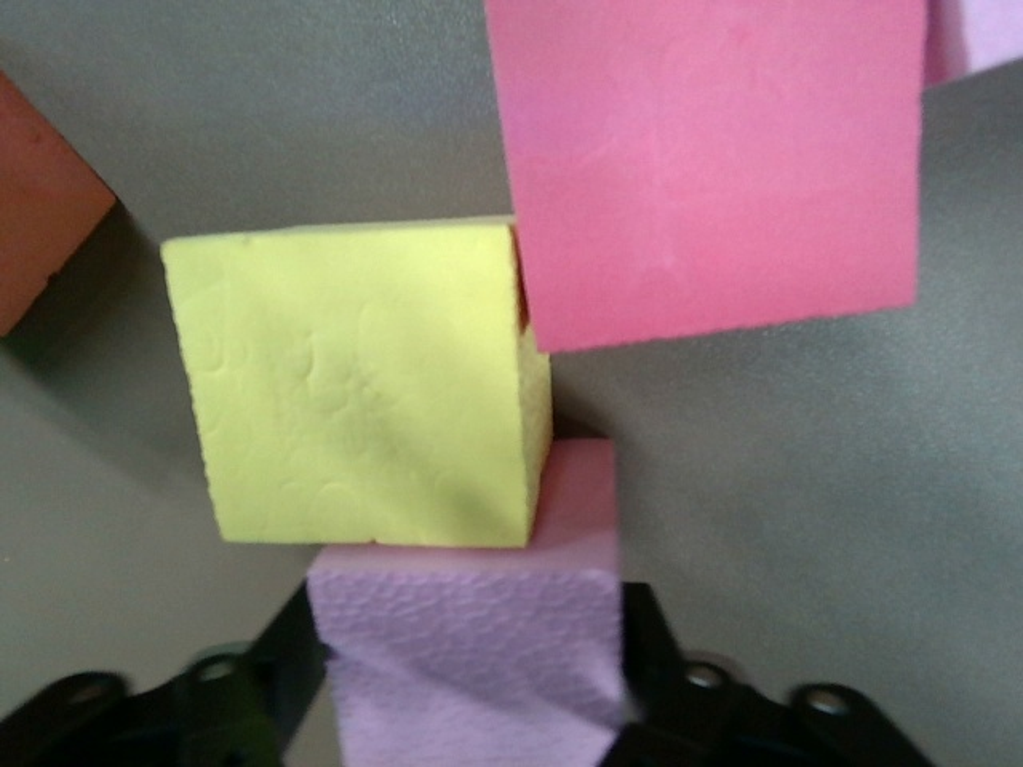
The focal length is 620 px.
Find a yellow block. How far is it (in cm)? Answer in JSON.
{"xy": [371, 376], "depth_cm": 10.7}
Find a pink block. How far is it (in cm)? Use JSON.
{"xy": [712, 152], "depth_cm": 9.1}
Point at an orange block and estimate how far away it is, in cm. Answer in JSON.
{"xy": [55, 200], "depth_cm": 14.8}
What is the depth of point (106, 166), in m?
0.163
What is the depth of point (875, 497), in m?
0.165
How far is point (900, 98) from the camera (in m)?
0.086
